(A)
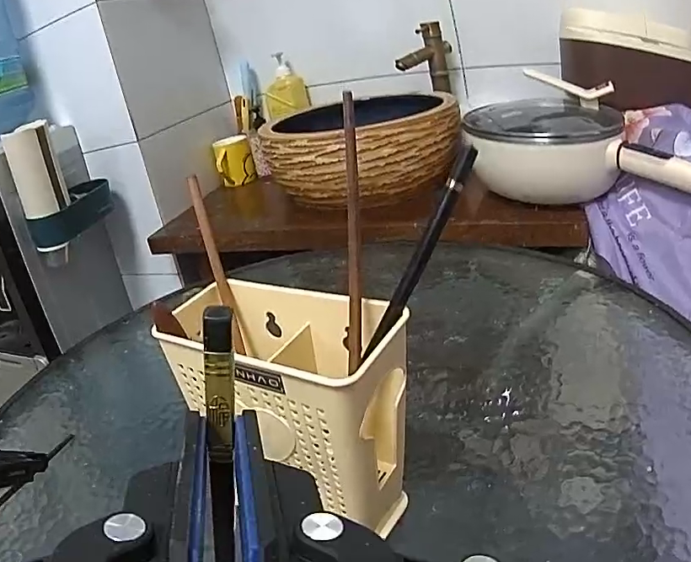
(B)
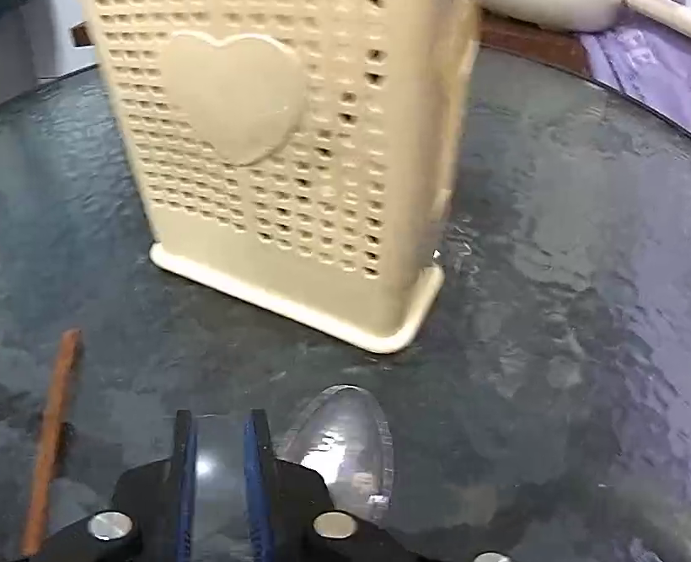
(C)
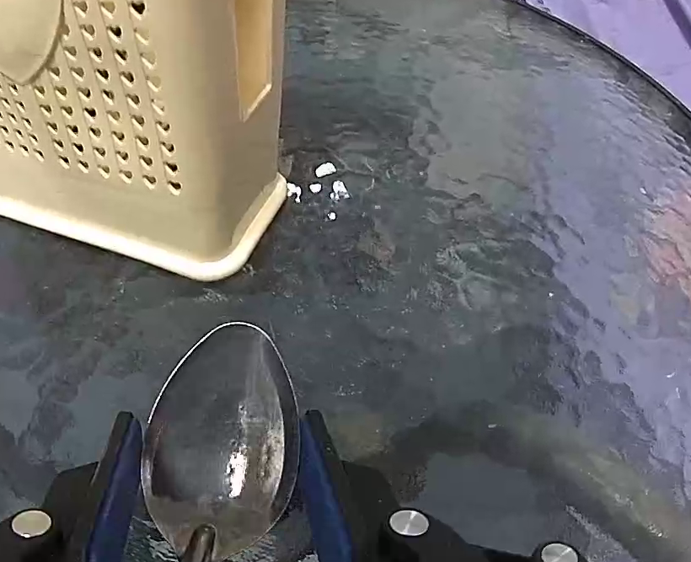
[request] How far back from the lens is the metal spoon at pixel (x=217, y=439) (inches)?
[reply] 4.5 in
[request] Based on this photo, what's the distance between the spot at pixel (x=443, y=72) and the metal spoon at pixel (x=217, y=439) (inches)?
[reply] 10.7 in
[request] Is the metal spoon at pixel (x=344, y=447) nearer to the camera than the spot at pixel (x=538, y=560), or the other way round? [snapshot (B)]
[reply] The spot at pixel (x=538, y=560)
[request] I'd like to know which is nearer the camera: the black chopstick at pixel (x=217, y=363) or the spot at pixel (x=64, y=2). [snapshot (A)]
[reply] The black chopstick at pixel (x=217, y=363)
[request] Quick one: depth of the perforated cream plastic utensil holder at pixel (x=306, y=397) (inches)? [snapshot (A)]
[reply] 9.8 in
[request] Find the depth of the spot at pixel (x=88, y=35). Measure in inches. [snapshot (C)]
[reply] 4.4 in
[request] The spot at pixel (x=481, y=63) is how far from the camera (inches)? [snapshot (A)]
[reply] 42.0 in
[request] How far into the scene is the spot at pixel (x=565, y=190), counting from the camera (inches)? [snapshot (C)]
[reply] 9.3 in
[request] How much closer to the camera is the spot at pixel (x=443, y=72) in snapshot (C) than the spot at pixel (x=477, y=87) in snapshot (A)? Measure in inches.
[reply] 31.0 in
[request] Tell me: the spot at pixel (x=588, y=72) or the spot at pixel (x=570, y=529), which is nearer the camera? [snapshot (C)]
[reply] The spot at pixel (x=570, y=529)
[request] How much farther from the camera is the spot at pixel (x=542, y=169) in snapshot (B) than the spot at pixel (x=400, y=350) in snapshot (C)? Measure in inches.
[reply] 6.6 in
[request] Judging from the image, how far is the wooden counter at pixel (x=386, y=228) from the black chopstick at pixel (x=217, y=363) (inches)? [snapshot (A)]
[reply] 27.8 in
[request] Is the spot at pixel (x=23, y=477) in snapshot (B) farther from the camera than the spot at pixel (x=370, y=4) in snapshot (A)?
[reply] No
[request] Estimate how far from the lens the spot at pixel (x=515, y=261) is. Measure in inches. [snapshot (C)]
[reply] 7.9 in
